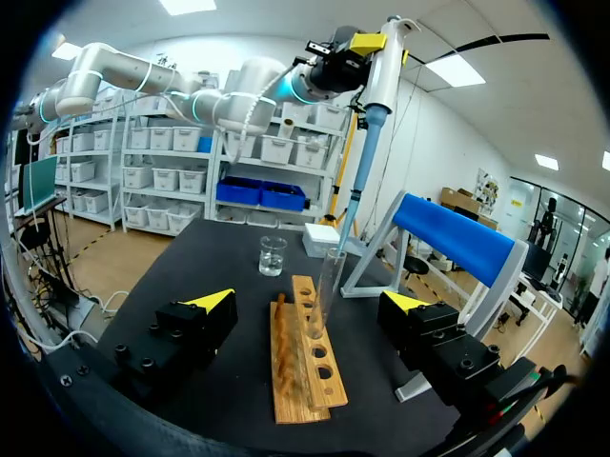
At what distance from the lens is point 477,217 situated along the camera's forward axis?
59.49 inches

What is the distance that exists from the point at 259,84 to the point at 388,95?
0.958 ft

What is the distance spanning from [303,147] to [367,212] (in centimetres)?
139.7

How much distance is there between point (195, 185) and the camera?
1.756 metres

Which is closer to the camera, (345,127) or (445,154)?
(345,127)

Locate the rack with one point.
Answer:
(300,355)

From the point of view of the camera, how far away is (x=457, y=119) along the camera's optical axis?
8.203 feet

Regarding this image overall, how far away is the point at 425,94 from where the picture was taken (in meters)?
2.275

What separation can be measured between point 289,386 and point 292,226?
6.817ft

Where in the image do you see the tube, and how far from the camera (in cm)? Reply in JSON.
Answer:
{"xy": [329, 287], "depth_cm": 20.1}

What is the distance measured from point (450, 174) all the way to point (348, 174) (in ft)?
6.643

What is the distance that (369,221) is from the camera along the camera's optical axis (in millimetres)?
2763

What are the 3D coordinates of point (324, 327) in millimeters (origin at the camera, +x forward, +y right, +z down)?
(241, 20, 139)

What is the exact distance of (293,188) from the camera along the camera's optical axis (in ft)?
7.585

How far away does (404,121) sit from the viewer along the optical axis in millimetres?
2383

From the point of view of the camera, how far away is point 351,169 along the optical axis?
7.967 ft

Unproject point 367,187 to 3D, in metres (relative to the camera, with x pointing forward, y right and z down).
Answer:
(2.585, 0.775, -0.480)

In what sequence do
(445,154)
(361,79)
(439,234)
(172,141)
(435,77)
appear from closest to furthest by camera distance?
(361,79) < (439,234) < (172,141) < (435,77) < (445,154)

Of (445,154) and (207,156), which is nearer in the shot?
(207,156)
